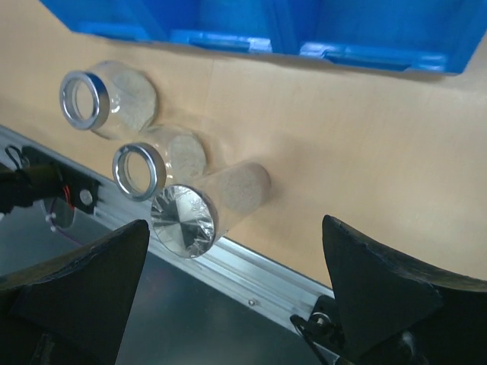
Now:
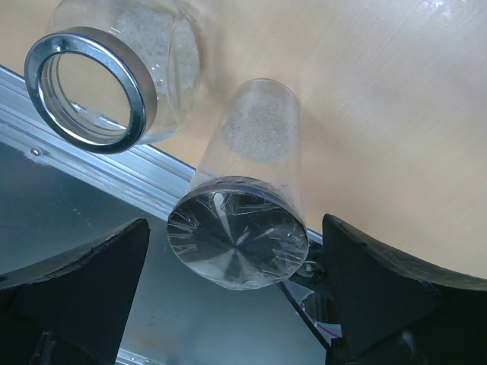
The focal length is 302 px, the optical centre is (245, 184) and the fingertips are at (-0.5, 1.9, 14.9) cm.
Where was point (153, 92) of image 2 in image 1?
[164, 170]
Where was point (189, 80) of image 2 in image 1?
[192, 166]
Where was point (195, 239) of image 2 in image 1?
[162, 221]
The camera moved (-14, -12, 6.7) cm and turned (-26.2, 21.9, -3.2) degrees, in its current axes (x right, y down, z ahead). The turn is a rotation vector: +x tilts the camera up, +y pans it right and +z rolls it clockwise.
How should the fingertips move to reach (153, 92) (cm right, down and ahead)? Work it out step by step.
In image 1: (164, 170)
Lens distortion: small
Without the rotation = (164, 170) rotated by (26.2, -21.9, 3.2) degrees = (-6, -18)
Shift in x = -6 − 153 = -159 px
Pixels from centre = -6 − 245 = -251 px
Depth = (focal length × move right − pixels from centre × move ahead) ÷ shift = (302 × (-14) − (-251) × 6.7) ÷ (-159) = (-4228 − (-1681.7)) ÷ (-159) = -2546.3 ÷ (-159) = 16.0 cm
Right of the camera = (x − centre x) × depth ÷ focal length = (153 − 245) × 16.0 ÷ 302 = -4.9 cm
Down from the camera = (y − centre y) × depth ÷ focal length = (92 − 184) × 16.0 ÷ 302 = -4.9 cm
Offset = (right, down, depth) − fingertips = (-4.9, -4.9, 16.0) − (-0.5, 1.9, 14.9) = (-4.4, -6.8, 1.1) cm
Between the fingers? no
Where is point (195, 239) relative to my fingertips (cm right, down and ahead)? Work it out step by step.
In image 1: (162, 221)
Lens distortion: small
Without the rotation = (162, 221) rotated by (26.2, -21.9, 3.2) degrees = (4, 59)
Shift in x = 4 − 195 = -191 px
Pixels from centre = 4 − 245 = -241 px
Depth = (focal length × move right − pixels from centre × move ahead) ÷ shift = (302 × (-14) − (-241) × 6.7) ÷ (-191) = (-4228 − (-1614.7)) ÷ (-191) = -2613.3 ÷ (-191) = 13.7 cm
Right of the camera = (x − centre x) × depth ÷ focal length = (195 − 245) × 13.7 ÷ 302 = -2.3 cm
Down from the camera = (y − centre y) × depth ÷ focal length = (239 − 184) × 13.7 ÷ 302 = 2.5 cm
Offset = (right, down, depth) − fingertips = (-2.3, 2.5, 13.7) − (-0.5, 1.9, 14.9) = (-1.8, 0.6, -1.2) cm
Between the fingers? yes
